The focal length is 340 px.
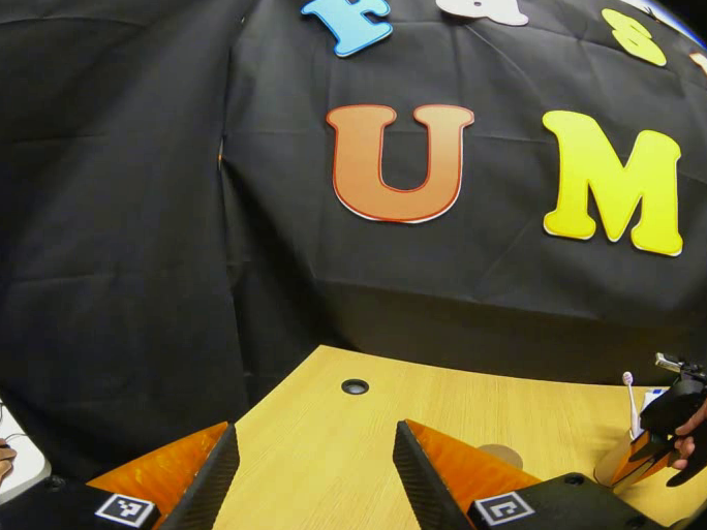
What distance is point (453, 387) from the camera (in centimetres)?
58.9

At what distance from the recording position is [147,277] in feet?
1.897

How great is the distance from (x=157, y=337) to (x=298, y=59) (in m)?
0.795

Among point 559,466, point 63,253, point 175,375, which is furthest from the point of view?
point 175,375

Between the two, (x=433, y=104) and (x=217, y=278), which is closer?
(x=433, y=104)

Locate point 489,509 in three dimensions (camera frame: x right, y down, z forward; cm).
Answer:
(3.9, 7.3, 6.0)

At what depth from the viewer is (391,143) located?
0.626 metres

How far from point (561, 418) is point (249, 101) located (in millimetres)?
1000

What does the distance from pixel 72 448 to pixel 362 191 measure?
3.076 feet

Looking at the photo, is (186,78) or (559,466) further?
(186,78)

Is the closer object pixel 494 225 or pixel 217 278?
pixel 494 225

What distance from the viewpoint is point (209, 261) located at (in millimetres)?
691

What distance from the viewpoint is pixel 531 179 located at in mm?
550

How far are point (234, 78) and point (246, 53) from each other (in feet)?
0.292

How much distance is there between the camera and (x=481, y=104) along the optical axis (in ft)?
1.825

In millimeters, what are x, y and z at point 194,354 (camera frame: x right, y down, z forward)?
(-368, 234, 678)

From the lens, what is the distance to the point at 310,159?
671 millimetres

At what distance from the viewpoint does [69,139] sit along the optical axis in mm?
403

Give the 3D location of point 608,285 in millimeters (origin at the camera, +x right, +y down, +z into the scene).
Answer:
(513, 31, 517)

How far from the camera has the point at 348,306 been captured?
71.5cm

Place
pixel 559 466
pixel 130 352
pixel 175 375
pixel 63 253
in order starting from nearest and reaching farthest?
1. pixel 559 466
2. pixel 63 253
3. pixel 130 352
4. pixel 175 375

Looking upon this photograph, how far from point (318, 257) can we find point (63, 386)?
64.9 centimetres

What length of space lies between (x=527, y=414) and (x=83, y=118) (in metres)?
1.050
